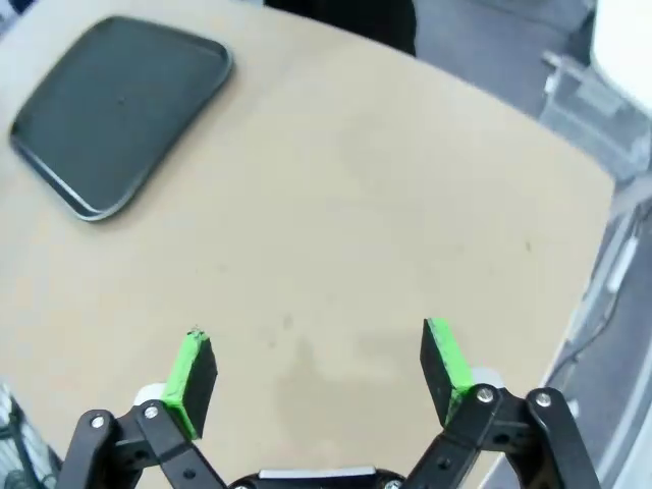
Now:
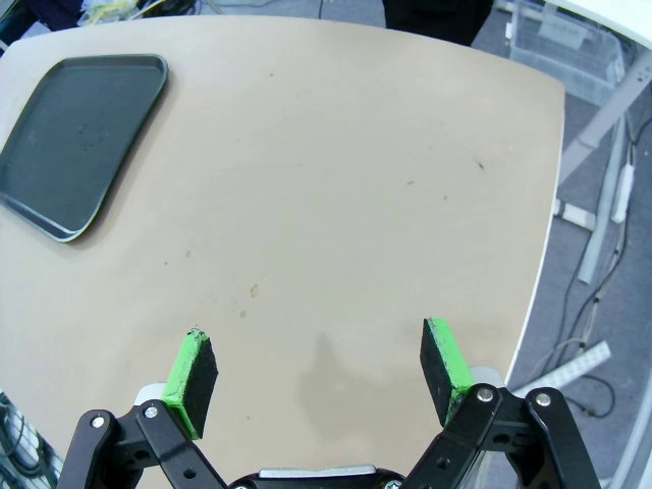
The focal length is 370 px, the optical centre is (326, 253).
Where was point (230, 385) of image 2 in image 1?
[251, 410]
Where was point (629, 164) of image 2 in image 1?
[632, 239]
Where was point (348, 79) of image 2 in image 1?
[423, 126]
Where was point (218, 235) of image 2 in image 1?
[263, 257]
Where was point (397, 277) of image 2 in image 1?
hidden
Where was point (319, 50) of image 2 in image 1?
[397, 85]
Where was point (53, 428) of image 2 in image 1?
[40, 409]
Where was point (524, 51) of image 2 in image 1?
[559, 109]
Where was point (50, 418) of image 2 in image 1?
[39, 398]
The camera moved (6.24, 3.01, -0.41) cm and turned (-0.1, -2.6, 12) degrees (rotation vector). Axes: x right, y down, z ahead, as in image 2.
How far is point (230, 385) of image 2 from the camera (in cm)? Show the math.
Same point in image 1: (251, 410)
Lens distortion: too large to triangulate
Depth: about 30.7 cm
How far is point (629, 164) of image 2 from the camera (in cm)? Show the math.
Same point in image 1: (632, 239)
Lens distortion: too large to triangulate
Depth: about 110.0 cm
